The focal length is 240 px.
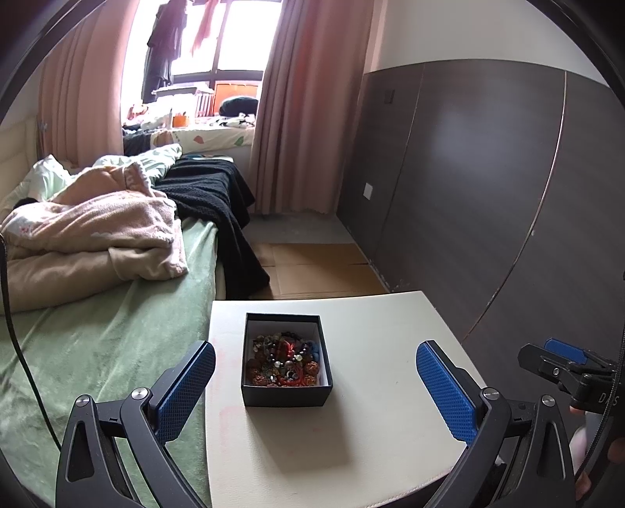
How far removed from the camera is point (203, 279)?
17.81 inches

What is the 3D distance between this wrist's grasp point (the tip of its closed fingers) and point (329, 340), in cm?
25.2

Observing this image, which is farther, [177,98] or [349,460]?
[177,98]

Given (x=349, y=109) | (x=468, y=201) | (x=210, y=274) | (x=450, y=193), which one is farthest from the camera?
(x=349, y=109)

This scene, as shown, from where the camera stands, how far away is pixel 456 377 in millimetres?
74

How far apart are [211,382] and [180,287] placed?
21.5 cm

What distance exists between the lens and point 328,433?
244 millimetres

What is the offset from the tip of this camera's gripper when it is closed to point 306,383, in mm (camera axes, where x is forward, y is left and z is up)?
(139, 10, -100)

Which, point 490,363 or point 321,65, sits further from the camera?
point 321,65

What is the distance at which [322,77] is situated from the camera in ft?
3.797

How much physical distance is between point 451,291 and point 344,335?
61.8 centimetres

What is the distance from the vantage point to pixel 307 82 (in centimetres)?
116.5

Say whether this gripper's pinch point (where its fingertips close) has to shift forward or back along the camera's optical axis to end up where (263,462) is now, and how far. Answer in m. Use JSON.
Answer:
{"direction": "forward", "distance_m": 0.070}

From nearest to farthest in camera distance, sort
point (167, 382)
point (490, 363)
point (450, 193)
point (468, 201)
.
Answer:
point (167, 382) < point (490, 363) < point (468, 201) < point (450, 193)

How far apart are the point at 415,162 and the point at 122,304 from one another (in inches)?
45.25

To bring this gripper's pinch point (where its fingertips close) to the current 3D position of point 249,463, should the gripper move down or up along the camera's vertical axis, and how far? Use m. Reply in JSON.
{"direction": "down", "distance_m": 0.177}

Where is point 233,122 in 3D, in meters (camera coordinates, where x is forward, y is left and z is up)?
(1.329, 0.550, 1.002)

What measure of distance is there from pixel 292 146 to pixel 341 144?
1.095ft

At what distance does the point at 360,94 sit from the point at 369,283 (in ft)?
4.161

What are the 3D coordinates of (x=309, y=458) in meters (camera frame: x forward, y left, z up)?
(0.214, 0.006, -0.213)

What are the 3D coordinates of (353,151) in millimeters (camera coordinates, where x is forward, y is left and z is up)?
(1513, -269, 837)

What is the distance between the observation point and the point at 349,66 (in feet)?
3.667

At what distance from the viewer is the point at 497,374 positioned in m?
0.549

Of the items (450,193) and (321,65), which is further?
(321,65)

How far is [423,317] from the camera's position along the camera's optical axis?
17.06 inches

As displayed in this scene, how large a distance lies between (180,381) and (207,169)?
3.722ft

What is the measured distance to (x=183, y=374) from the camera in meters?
0.076
